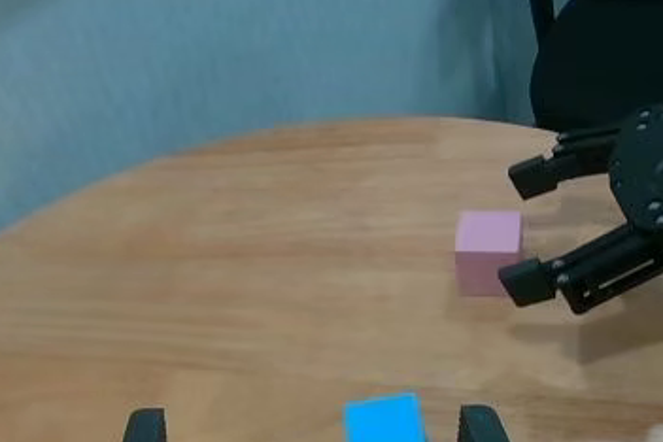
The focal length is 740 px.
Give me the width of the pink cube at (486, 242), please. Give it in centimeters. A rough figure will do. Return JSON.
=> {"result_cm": 3}
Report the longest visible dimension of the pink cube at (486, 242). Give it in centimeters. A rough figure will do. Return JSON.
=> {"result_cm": 4}
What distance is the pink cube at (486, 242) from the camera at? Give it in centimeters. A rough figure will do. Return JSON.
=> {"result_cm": 36}
